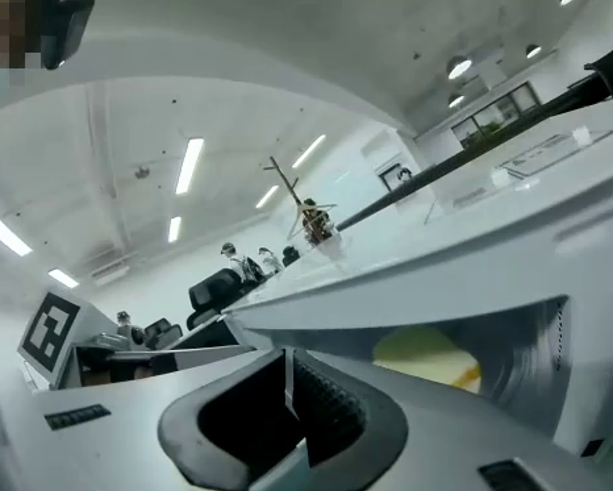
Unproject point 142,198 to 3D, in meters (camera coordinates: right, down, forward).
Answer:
(-2.941, -0.871, 2.895)

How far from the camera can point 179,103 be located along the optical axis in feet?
6.64

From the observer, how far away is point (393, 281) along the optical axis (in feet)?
0.26

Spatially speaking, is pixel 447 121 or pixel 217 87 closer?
pixel 217 87

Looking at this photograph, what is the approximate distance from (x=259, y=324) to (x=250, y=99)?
350.8 cm

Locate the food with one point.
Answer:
(436,358)

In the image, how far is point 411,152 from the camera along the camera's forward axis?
3737 mm

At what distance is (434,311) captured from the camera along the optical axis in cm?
7.0

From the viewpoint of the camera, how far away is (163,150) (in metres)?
2.48

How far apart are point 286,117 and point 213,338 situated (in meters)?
4.07

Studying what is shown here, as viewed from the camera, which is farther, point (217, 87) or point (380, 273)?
point (217, 87)

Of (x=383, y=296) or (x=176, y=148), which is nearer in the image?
(x=383, y=296)

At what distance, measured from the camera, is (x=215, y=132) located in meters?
2.81

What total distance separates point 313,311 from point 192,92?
10.426 feet

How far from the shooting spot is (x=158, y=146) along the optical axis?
2362 millimetres

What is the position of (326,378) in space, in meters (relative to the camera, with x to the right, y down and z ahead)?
(0.009, 0.054, 0.071)

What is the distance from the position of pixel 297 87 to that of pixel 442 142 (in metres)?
4.39

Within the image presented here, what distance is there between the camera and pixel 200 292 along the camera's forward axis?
1083mm
